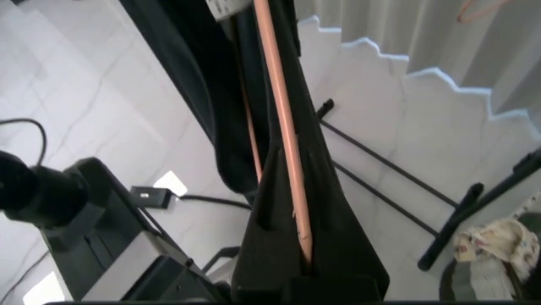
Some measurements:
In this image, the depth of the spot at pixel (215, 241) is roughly 117 centimetres.
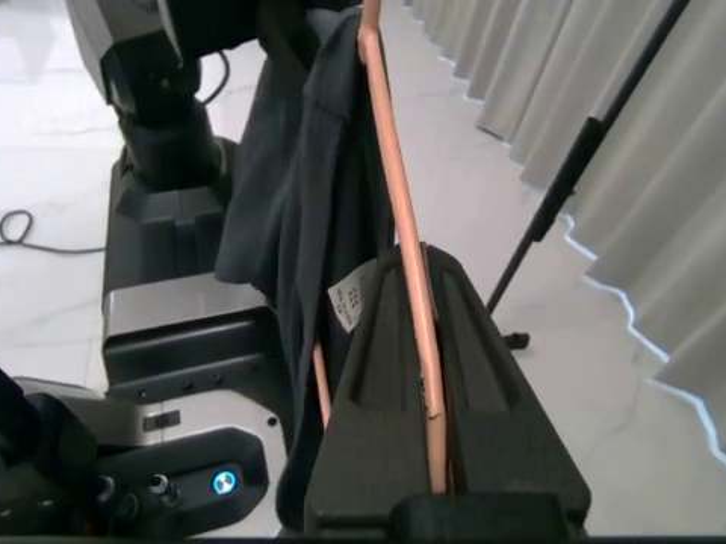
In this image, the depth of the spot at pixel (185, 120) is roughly 49 centimetres.
